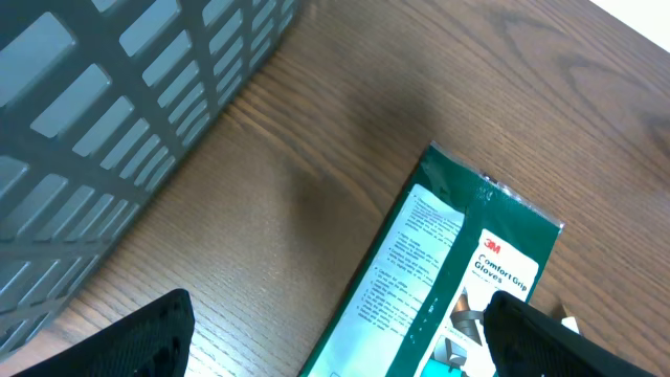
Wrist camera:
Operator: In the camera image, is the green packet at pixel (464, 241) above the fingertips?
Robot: yes
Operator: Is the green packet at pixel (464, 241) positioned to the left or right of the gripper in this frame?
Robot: right
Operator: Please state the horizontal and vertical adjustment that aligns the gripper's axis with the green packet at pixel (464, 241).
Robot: 0.106 m to the right, 0.090 m down
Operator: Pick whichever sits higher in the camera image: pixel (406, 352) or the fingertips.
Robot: the fingertips
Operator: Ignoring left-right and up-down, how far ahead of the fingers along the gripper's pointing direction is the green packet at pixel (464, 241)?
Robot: about 0.163 m
